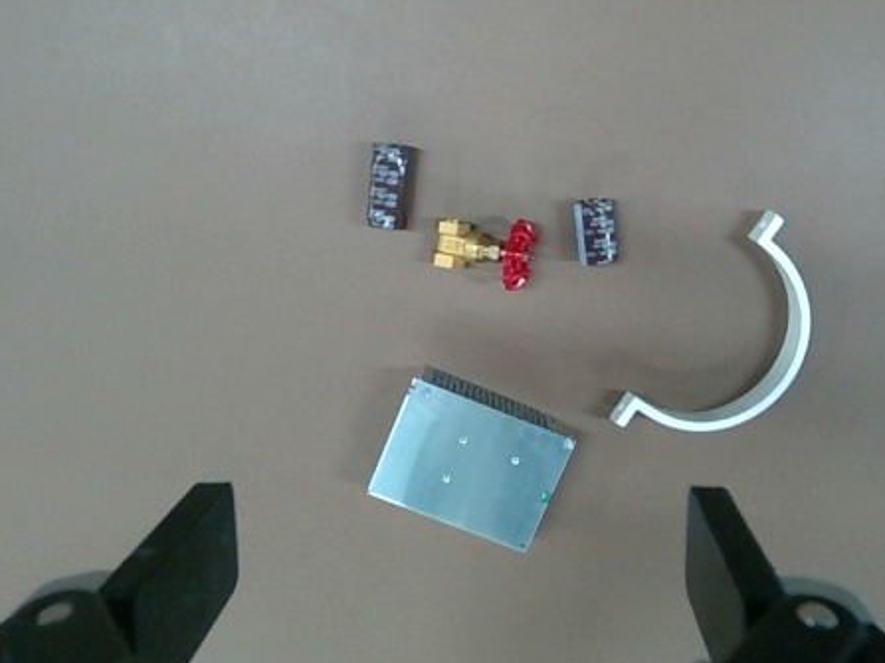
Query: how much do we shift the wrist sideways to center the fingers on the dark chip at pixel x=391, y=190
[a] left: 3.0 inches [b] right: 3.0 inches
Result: a
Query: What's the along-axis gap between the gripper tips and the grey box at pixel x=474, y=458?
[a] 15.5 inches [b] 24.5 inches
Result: a
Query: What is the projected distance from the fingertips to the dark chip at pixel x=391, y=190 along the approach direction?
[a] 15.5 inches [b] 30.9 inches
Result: a
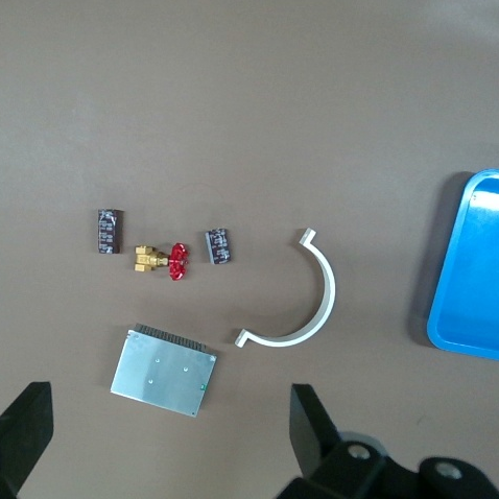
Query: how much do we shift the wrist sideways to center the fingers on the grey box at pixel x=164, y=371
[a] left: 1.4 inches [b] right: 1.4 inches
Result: a
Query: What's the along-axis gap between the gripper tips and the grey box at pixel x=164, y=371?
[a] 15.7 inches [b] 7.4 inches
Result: a
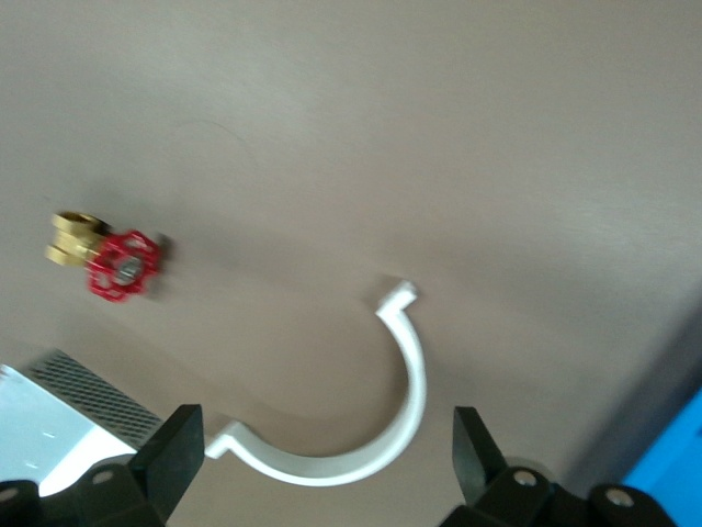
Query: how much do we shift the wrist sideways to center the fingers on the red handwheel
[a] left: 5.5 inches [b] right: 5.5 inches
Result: a
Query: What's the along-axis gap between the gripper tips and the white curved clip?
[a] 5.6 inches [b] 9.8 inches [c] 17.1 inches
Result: a
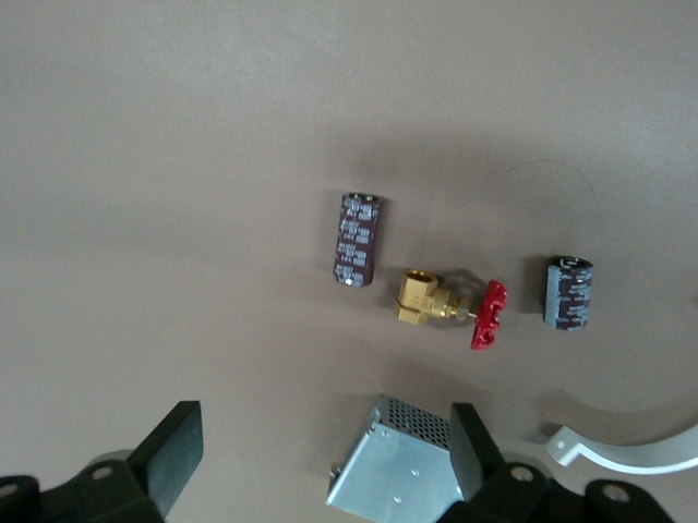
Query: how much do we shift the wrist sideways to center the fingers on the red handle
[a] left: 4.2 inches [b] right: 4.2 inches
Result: b
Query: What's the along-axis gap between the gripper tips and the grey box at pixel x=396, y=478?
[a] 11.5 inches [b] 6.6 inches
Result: b
